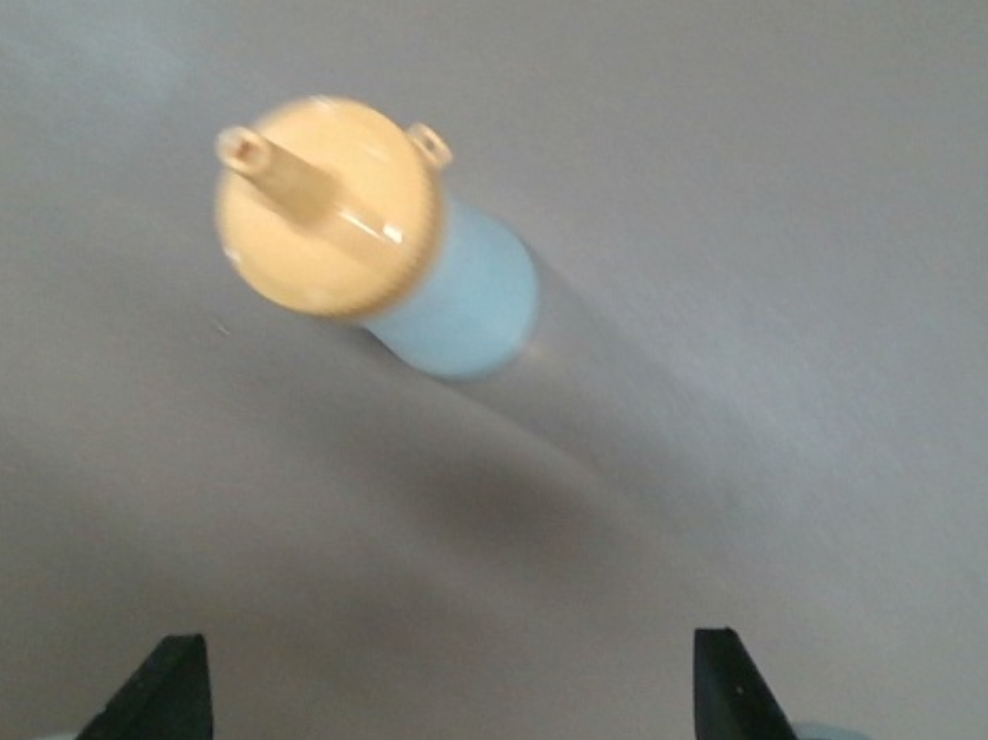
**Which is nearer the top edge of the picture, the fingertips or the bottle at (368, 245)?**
The bottle at (368, 245).

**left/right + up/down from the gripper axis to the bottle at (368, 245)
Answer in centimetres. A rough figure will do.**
Left 2 centimetres and up 8 centimetres.

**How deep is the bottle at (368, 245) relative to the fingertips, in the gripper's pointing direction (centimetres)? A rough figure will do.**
About 4 centimetres.

